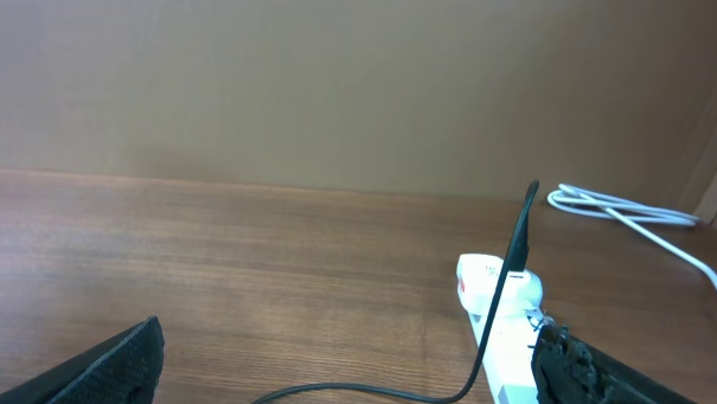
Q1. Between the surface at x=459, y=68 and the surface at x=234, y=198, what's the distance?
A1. Approx. 0.389 m.

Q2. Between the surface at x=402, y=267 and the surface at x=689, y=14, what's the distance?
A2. Approx. 0.521 m.

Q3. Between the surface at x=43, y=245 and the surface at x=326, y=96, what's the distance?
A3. Approx. 0.411 m.

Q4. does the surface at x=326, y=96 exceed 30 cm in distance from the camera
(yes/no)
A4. Yes.

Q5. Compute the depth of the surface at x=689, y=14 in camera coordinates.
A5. Approx. 0.527 m.

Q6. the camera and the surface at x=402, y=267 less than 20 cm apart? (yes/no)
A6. No.

